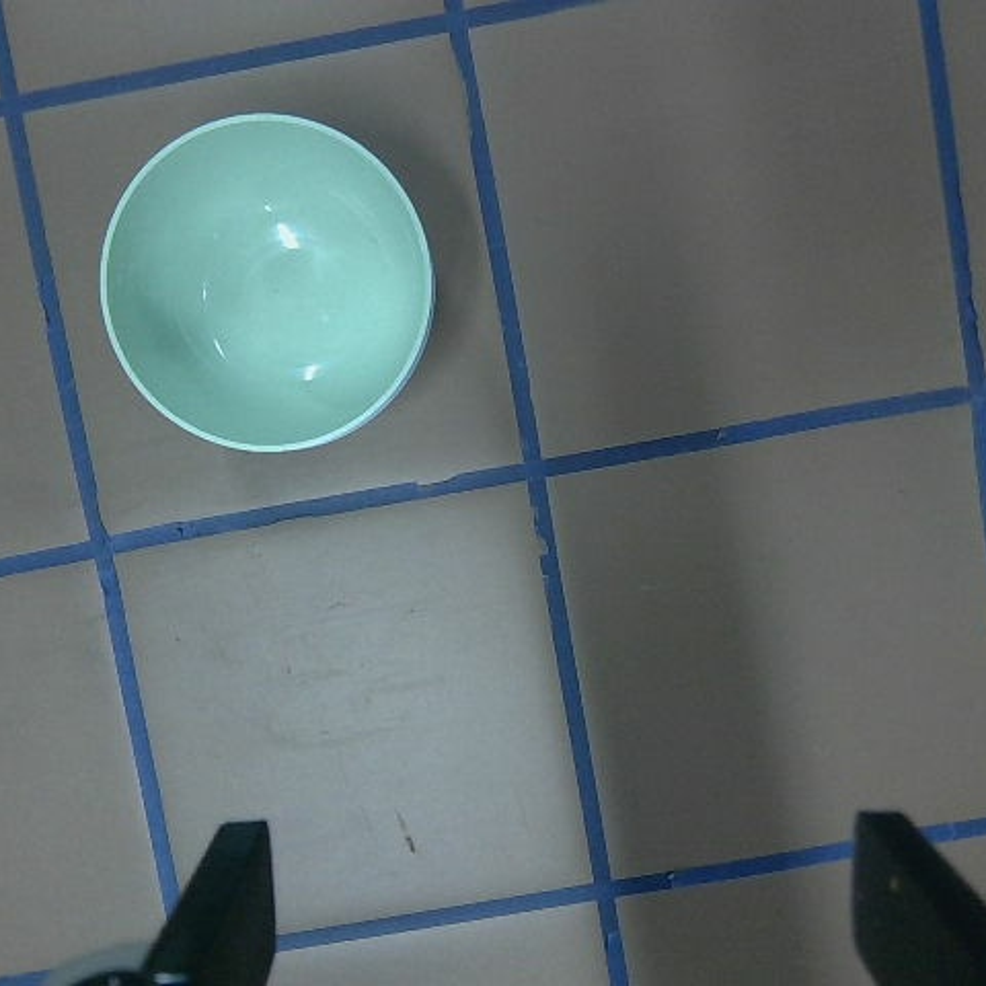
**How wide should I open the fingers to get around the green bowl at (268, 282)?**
15.1 centimeters

